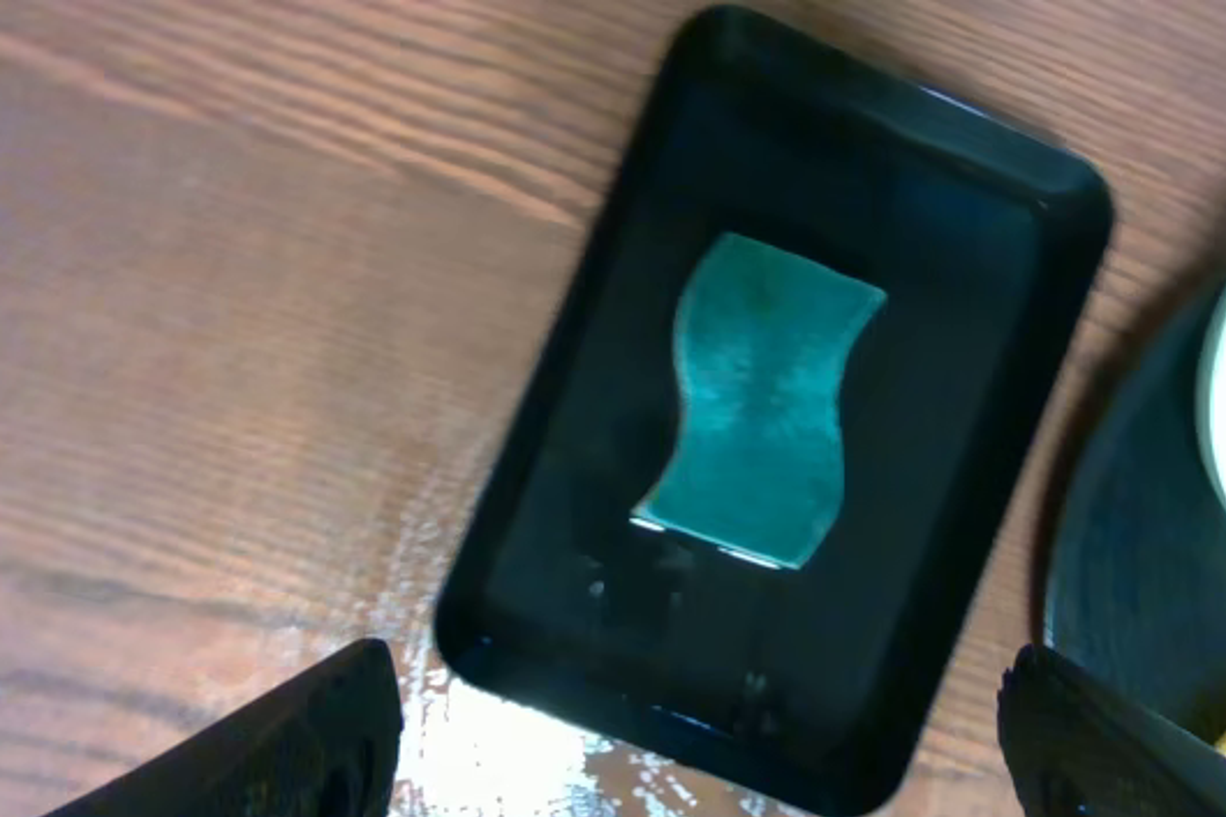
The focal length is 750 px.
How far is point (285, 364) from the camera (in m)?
0.304
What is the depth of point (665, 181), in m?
0.314
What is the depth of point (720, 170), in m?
0.316
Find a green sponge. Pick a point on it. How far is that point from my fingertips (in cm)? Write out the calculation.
Where the fingertips would meet: pixel (693, 683), depth ≈ 9.5 cm
Green sponge: pixel (776, 313), depth ≈ 28.8 cm
Ahead = object depth − fingertip depth = 28.8 − 9.5 = 19.3 cm
Right of the fingertips ≈ 3.0 cm
Down from the fingertips ≈ -7.3 cm
Total distance = √(ahead² + right² + down²) = √(19.3² + 3.0² + (-7.3)²) = 20.9 cm
